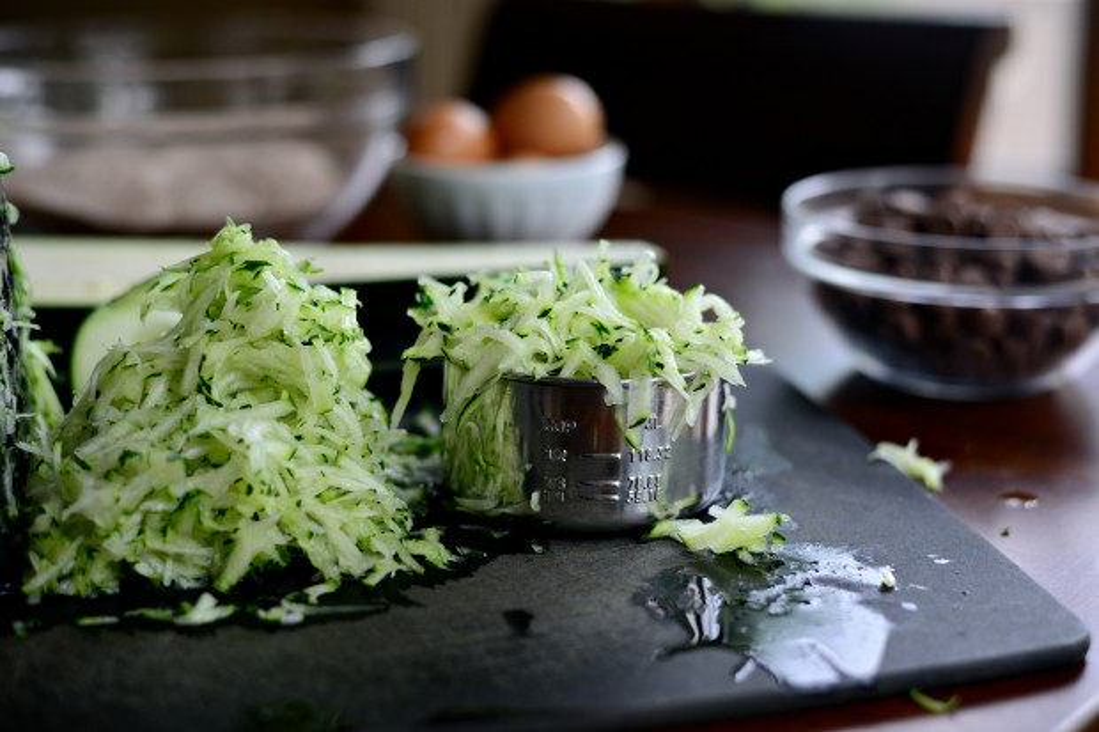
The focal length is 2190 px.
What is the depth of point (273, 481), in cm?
60.9
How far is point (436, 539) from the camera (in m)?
0.63
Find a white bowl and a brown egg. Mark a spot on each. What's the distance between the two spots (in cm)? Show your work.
White bowl: at (513, 195), depth ≈ 99.6 cm
Brown egg: at (550, 117), depth ≈ 104.7 cm
Difference in the image plane ≈ 4.5 cm
Depth difference = 104.7 - 99.6 = 5.1 cm
Distance = √(difference in the image plane² + depth difference²) = √(4.5² + 5.1²) = 6.8 cm
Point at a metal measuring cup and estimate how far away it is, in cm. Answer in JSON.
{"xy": [596, 452], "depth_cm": 63.5}
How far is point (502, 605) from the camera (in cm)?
59.9
